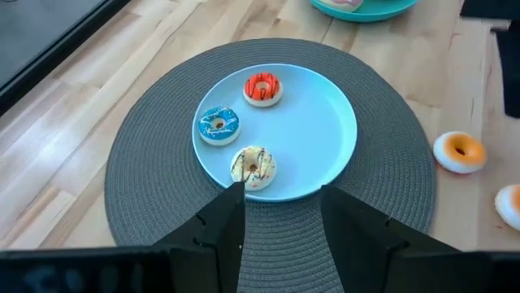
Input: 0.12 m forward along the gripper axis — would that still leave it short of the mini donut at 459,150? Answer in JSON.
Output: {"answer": true}
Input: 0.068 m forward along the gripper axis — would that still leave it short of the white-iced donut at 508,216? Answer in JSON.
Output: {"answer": true}
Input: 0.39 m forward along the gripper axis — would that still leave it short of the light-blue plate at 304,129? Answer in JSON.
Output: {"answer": false}
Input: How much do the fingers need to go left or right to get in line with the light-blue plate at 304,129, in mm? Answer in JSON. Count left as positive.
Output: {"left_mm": -38}
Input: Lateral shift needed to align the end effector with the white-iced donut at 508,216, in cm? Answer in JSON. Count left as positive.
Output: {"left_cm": -21.9}
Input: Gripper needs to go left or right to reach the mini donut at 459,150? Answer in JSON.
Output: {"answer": "right"}
